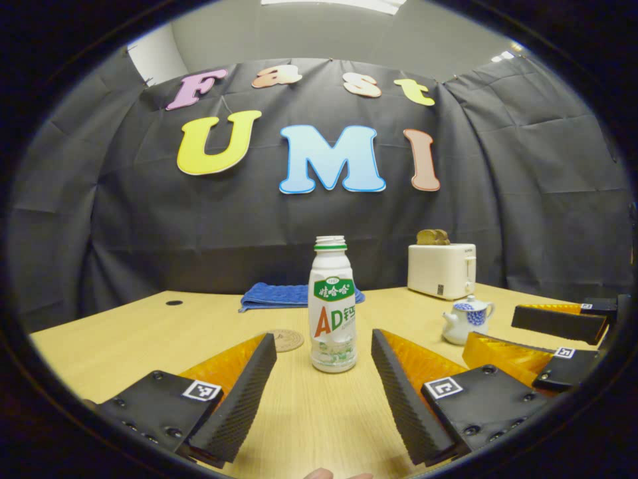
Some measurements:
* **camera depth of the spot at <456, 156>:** 0.782 m.
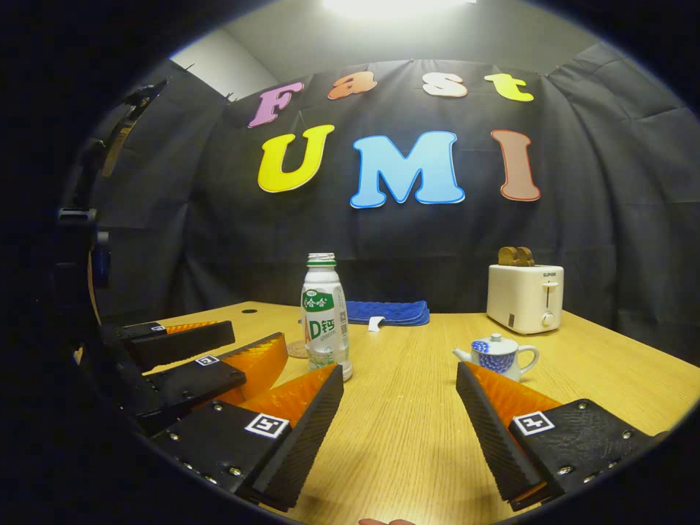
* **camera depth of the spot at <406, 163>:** 0.666 m.
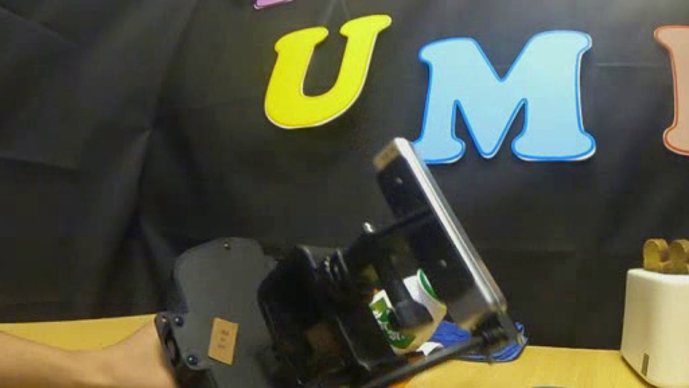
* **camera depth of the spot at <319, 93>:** 0.943 m.
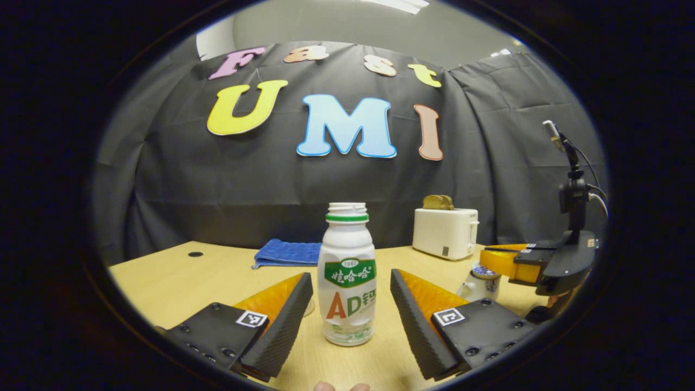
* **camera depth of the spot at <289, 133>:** 0.565 m.
